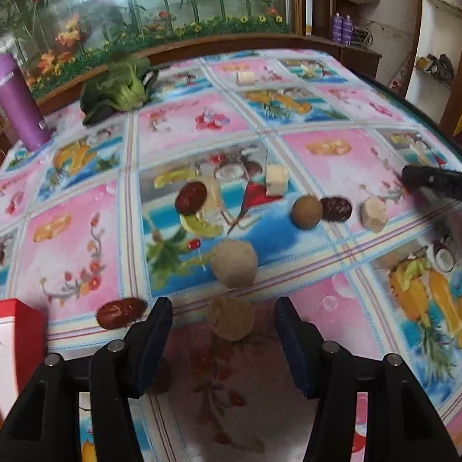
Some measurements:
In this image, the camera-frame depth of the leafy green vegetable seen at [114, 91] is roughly 9.8 in.
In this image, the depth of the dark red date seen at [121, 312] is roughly 4.8 in.
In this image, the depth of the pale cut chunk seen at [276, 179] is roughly 6.1 in.
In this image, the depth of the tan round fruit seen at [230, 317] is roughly 4.5 in.
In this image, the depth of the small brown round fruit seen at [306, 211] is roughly 5.6 in.
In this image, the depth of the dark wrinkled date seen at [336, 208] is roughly 5.7 in.
